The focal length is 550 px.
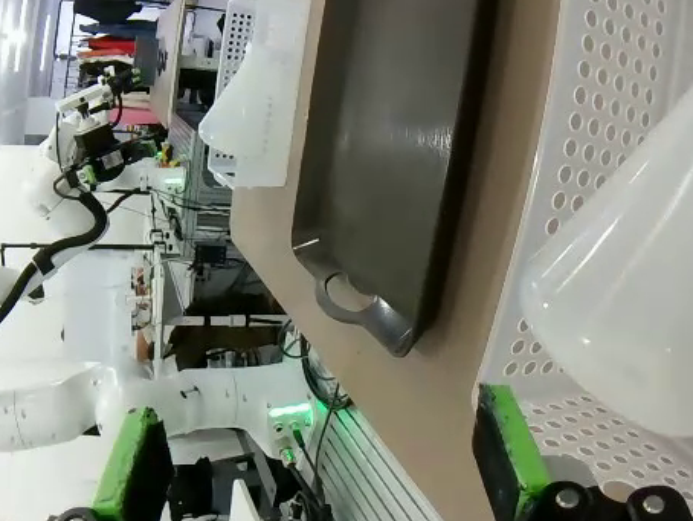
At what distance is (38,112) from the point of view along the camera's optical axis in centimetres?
580.4

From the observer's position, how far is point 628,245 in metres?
0.200

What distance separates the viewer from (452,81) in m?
0.408

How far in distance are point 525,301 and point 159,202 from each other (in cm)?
256.2

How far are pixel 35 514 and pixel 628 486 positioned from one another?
3450 mm

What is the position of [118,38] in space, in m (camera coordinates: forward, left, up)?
(3.693, 1.687, 1.687)

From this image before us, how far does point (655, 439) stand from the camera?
9.40 inches

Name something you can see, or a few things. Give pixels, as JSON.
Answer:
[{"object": "flask", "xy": [675, 271]}]

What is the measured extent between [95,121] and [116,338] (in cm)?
198.7

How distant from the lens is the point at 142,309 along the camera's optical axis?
8.590ft

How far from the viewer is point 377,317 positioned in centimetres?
48.2

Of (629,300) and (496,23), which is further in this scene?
(496,23)

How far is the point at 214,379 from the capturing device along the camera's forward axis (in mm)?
931

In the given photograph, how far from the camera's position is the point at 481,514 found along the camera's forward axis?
1.172ft

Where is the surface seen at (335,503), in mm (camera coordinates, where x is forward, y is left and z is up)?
(898, 16, -421)

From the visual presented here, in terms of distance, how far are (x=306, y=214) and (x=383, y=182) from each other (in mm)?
153

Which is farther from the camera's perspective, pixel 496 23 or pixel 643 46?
pixel 496 23

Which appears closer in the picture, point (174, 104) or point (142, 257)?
point (174, 104)
